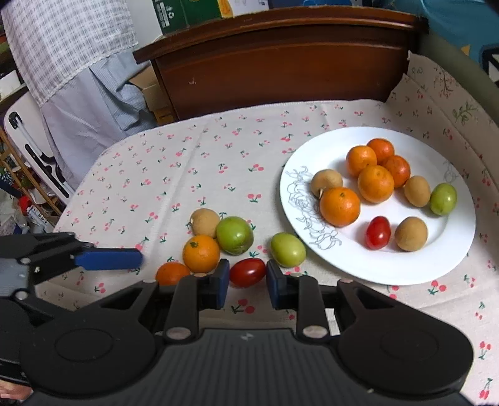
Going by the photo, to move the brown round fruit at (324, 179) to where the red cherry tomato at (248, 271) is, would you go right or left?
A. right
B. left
B
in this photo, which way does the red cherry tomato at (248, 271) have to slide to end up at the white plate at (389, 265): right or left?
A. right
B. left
A
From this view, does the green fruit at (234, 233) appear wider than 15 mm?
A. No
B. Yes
B
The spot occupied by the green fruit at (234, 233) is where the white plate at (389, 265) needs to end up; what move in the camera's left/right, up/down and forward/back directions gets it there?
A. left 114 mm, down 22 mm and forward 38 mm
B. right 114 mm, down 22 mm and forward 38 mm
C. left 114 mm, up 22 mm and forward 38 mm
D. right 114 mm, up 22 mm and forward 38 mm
C
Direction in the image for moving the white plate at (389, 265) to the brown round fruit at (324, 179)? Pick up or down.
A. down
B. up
B
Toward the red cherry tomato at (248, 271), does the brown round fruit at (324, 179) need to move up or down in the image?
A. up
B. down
B
